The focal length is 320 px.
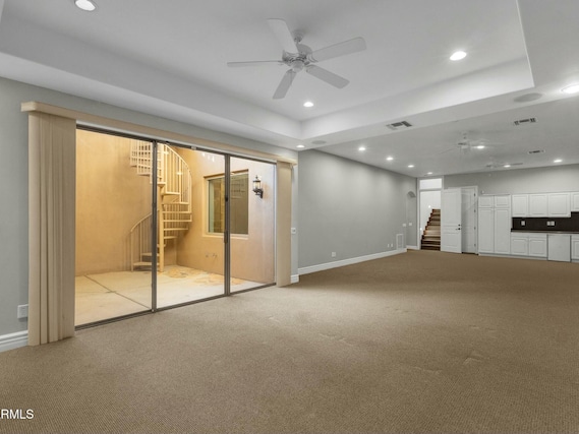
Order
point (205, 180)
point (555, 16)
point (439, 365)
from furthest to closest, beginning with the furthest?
point (205, 180) → point (439, 365) → point (555, 16)

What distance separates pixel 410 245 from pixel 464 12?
1033 centimetres

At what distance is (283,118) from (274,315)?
3.10 meters

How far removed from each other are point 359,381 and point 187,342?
1788mm

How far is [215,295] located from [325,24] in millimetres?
4063

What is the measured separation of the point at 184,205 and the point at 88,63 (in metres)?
4.05

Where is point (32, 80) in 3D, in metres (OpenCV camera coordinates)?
(-2.57, -1.36, 3.11)

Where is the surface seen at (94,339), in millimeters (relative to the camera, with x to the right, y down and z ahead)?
(-2059, 1296, 3292)

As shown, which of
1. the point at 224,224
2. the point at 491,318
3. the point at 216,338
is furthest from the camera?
the point at 224,224

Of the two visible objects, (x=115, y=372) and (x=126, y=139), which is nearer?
(x=115, y=372)

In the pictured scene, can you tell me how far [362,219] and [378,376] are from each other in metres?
6.68

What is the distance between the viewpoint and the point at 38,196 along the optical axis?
3.17 metres

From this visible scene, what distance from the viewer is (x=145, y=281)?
14.6 feet

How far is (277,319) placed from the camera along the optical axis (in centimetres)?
396

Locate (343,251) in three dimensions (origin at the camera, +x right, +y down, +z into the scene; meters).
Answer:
(1.39, 0.90, 8.18)

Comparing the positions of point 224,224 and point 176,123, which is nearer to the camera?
point 176,123

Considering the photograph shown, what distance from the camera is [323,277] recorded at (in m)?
6.59

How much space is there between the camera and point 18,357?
289 cm

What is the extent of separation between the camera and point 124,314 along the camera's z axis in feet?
13.4

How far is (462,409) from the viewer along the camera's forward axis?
214 centimetres

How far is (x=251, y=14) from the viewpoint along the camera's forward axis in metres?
2.66

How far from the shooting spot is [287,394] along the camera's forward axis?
90.6 inches
